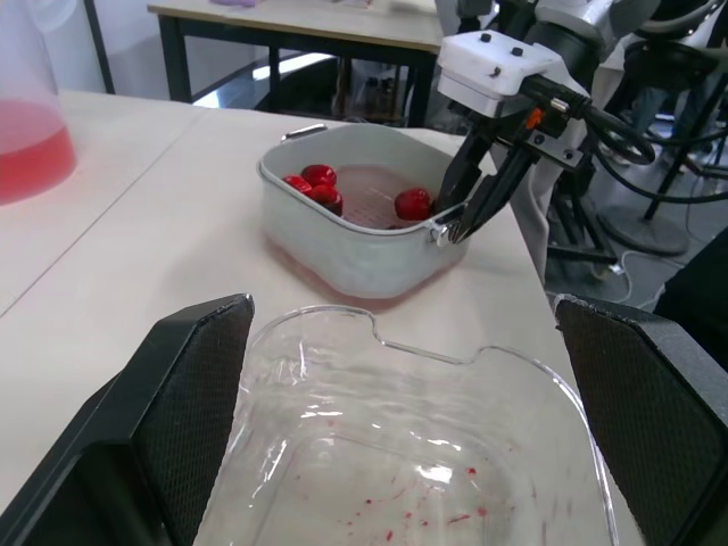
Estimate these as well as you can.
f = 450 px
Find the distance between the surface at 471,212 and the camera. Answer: approximately 30.3 centimeters
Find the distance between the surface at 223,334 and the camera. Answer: approximately 8.2 centimeters
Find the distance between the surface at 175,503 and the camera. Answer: approximately 6.3 centimeters
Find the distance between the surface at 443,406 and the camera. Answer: approximately 27.3 centimeters
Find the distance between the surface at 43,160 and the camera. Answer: approximately 40.9 centimeters
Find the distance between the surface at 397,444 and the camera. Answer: approximately 24.9 centimeters
